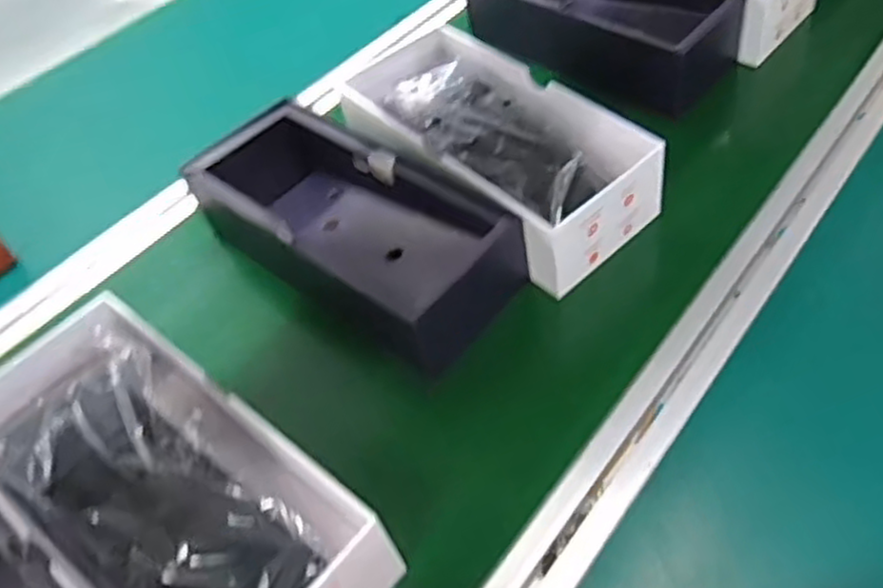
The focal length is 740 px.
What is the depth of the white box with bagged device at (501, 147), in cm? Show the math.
Opposite edges: (400, 46), (630, 242)
True size ≈ 24.5 cm
Size in the image = √((630 - 400)² + (242 - 46)²) = 302 px
Distance from the camera = focal length × true size / size in the image = 740 × 24.5 / 302 = 60.0 cm
